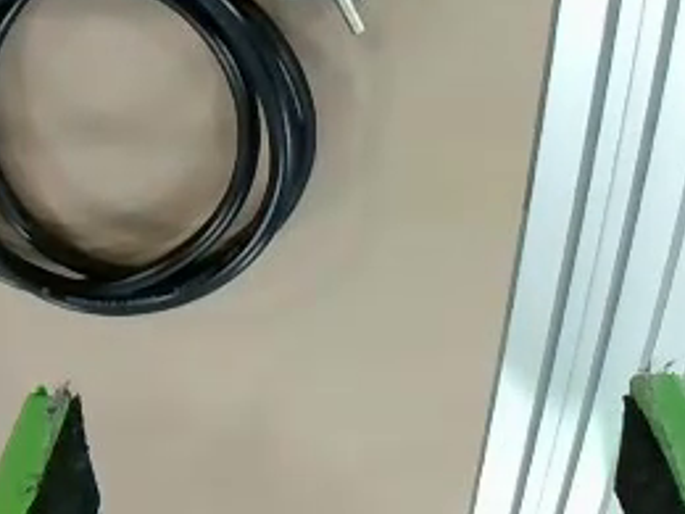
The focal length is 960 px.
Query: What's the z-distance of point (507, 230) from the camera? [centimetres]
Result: Approximately 31.1 cm.
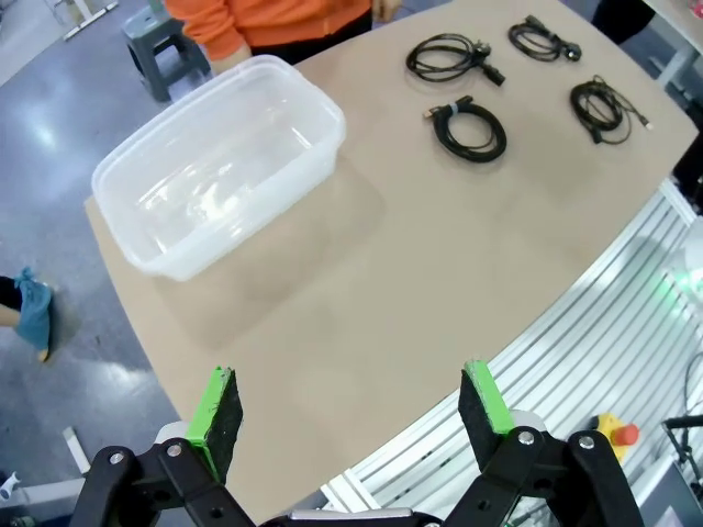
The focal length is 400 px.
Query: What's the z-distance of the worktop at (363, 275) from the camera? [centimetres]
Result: Approximately 54.1 cm.
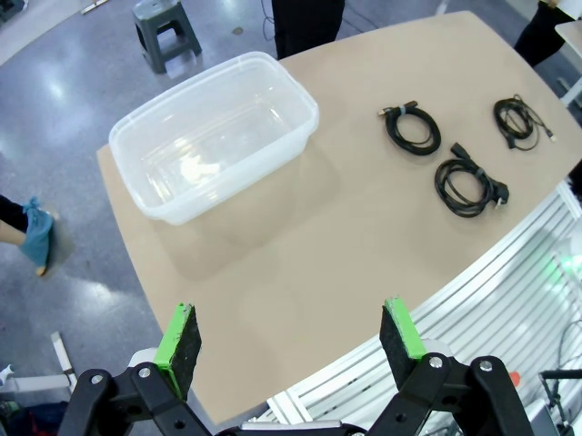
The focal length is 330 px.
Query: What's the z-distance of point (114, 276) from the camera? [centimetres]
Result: Approximately 144.6 cm.
